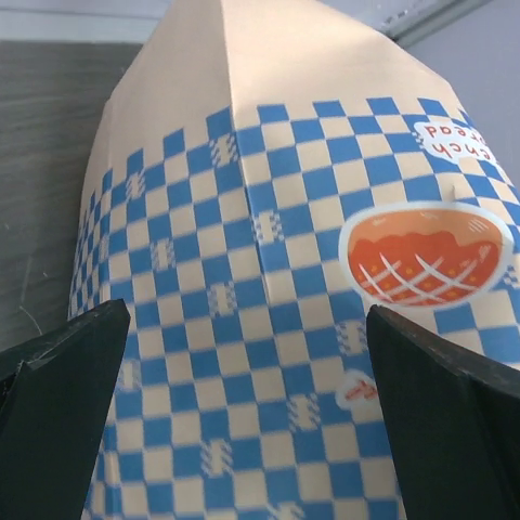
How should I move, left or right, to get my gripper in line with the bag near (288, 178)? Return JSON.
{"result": "right"}
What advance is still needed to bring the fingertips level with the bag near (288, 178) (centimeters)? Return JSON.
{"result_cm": 4.8}
